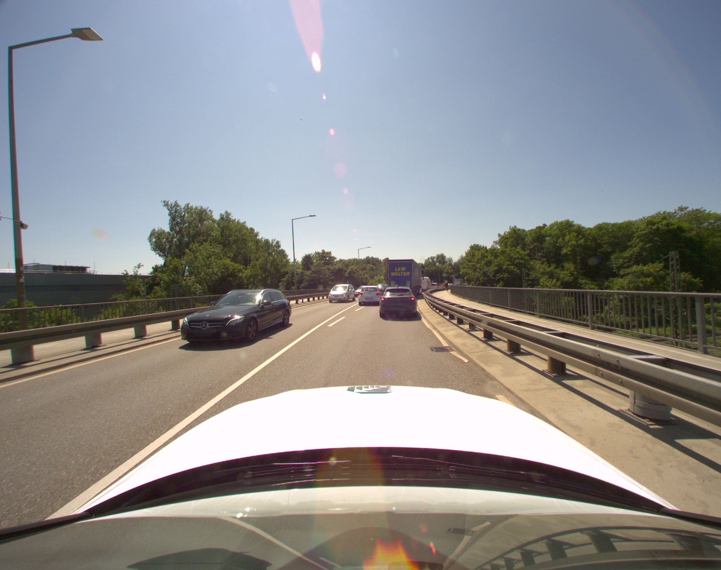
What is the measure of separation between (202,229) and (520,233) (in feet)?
278

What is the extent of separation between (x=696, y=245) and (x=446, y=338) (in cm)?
8392

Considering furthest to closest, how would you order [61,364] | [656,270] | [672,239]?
[672,239] → [656,270] → [61,364]

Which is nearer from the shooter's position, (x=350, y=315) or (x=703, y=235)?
(x=350, y=315)

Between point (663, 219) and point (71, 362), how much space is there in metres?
89.0

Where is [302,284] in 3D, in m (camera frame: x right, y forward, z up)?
(-12.34, 52.91, -0.19)

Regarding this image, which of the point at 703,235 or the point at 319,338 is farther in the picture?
the point at 703,235

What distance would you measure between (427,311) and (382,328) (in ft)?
17.5

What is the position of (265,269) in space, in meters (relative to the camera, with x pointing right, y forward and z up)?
(-22.46, 60.59, 3.13)

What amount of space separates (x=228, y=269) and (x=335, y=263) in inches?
964

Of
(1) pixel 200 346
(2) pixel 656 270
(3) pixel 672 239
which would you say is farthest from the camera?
(3) pixel 672 239

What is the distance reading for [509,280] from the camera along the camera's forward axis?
186 ft

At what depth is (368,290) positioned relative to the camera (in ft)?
70.1

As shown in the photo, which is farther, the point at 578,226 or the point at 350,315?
the point at 578,226

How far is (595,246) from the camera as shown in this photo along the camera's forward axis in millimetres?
69368

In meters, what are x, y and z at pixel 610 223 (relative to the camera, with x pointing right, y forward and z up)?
(60.41, 66.64, 14.58)

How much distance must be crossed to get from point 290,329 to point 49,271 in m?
114

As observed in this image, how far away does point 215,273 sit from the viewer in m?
52.9

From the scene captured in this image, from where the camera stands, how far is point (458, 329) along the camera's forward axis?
27.0 feet

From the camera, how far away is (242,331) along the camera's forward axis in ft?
24.5

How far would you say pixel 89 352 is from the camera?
626 centimetres

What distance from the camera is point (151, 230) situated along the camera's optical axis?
6961cm

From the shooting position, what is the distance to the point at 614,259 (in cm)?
6309
